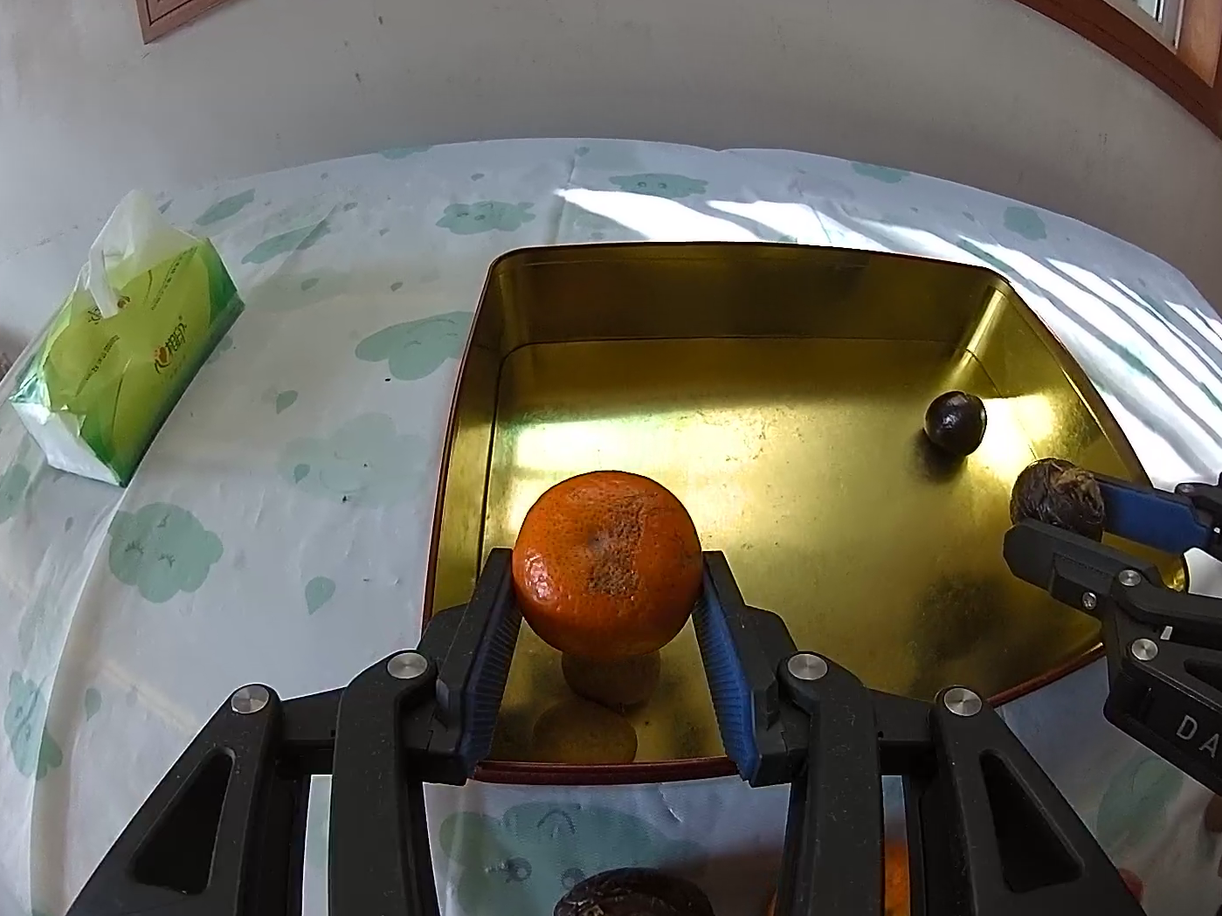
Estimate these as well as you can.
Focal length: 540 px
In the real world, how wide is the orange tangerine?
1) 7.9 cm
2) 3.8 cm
2)
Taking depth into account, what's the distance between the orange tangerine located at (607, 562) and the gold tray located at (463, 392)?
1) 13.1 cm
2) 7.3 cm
2)
